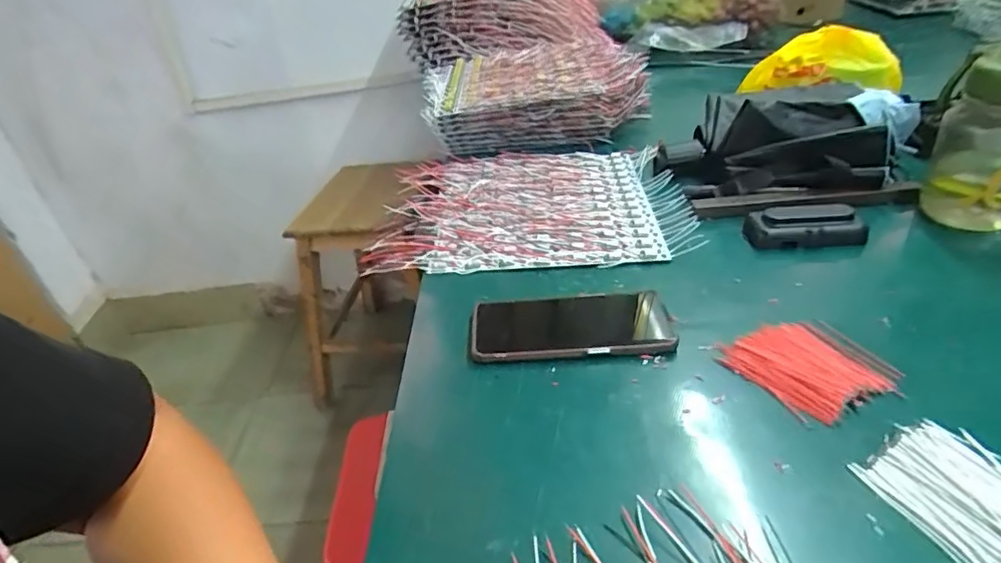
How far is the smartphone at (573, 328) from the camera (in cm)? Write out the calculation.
Edges: (470, 333), (673, 324)
True size across the view ≈ 17.2 cm
Size in the image = sqrt((673 - 470)^2 + (333 - 324)^2) = 203 px
Focal length ≈ 570 px
Depth = focal length * true size / size in the image = 570 * 17.2 / 203 = 48.3 cm
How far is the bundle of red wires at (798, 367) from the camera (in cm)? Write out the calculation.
Edges: (717, 359), (901, 377)
True size across the view ≈ 13.5 cm
Size in the image = sqrt((901 - 717)^2 + (377 - 359)^2) = 185 px
Depth = focal length * true size / size in the image = 570 * 13.5 / 185 = 41.6 cm
